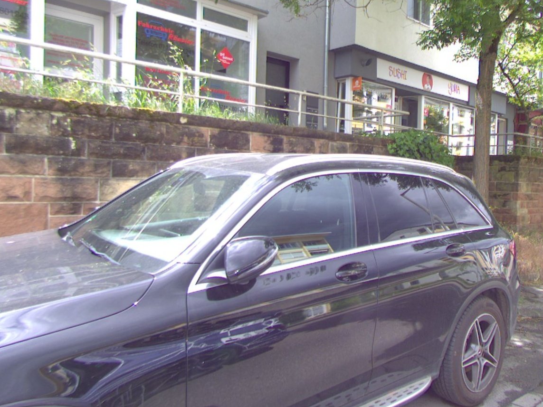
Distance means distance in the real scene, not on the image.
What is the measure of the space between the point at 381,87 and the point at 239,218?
10.7 metres

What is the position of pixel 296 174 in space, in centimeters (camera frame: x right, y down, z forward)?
(13, -14, 234)

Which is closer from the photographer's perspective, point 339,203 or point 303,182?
point 303,182

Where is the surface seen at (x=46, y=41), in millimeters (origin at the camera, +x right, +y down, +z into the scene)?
(-1868, -1306, 4038)

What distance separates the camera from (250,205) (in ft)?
7.06

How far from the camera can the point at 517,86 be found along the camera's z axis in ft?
36.1

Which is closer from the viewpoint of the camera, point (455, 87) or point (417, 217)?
point (417, 217)

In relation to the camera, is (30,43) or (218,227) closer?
(218,227)

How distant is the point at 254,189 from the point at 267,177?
17cm

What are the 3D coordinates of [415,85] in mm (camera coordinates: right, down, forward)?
(4162, -3279, 13222)

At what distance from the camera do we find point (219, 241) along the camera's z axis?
147 inches

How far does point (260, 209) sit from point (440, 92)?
44.0 feet

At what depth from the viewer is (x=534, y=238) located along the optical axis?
8.14m

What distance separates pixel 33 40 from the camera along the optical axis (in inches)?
155

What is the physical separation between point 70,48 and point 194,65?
1247 mm

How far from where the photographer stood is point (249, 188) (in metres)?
2.33

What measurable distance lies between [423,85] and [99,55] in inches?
437

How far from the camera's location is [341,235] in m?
4.03

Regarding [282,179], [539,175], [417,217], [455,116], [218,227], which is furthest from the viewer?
[455,116]

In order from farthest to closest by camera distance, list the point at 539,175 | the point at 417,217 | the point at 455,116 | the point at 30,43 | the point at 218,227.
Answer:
the point at 455,116 → the point at 539,175 → the point at 30,43 → the point at 218,227 → the point at 417,217

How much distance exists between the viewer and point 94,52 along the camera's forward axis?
167 inches

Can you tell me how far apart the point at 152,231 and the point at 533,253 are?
5.53 metres

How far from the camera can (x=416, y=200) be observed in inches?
122
